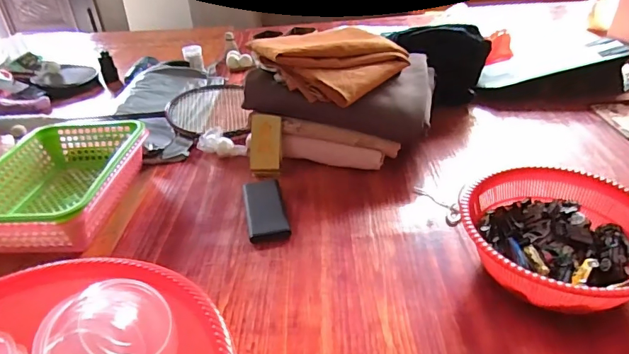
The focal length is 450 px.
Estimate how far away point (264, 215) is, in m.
0.725
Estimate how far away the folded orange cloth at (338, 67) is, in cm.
85.4
